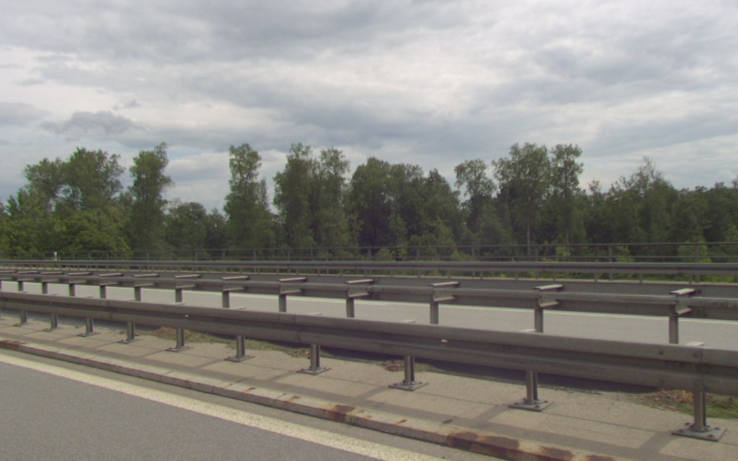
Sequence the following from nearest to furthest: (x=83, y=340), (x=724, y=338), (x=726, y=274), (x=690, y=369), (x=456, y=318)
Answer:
1. (x=690, y=369)
2. (x=724, y=338)
3. (x=83, y=340)
4. (x=456, y=318)
5. (x=726, y=274)

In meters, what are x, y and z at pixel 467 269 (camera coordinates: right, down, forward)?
(3.31, 1.28, 22.86)

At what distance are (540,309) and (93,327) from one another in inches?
322

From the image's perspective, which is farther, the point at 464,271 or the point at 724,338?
the point at 464,271

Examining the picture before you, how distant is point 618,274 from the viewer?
768 inches

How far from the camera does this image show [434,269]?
23788 millimetres

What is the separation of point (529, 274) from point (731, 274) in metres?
5.71

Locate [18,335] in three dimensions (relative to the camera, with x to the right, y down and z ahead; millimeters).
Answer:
(-6108, 1790, 11935)

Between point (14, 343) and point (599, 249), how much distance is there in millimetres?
16305

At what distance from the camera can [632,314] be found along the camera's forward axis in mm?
6743

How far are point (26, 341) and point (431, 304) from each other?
23.4 feet

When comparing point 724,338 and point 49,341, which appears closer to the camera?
point 724,338

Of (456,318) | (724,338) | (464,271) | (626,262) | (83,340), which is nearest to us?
(724,338)

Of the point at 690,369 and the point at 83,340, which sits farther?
the point at 83,340

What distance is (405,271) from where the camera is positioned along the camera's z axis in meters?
24.7

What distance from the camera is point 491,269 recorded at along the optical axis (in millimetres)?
22288

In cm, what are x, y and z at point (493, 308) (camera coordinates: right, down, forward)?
(141, 86, 771)

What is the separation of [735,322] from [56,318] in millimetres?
9549

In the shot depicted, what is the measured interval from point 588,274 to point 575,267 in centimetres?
42

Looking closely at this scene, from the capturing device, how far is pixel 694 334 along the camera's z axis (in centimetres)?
941

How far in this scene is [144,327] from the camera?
9.07 m

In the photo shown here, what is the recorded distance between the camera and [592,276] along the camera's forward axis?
20003mm

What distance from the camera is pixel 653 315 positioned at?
6549 millimetres
